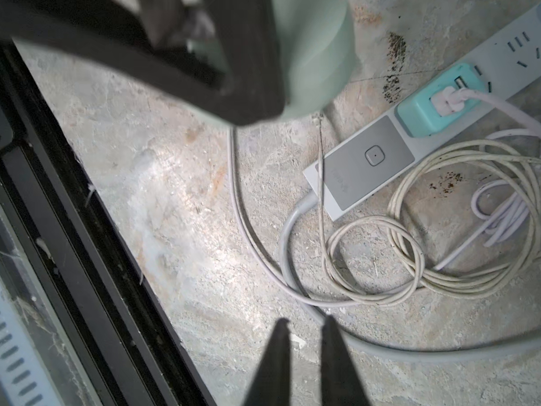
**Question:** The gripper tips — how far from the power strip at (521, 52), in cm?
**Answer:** Roughly 24.5 cm.

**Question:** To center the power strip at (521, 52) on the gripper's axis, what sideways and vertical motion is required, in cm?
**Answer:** Right: 16.4 cm / up: 5.5 cm.

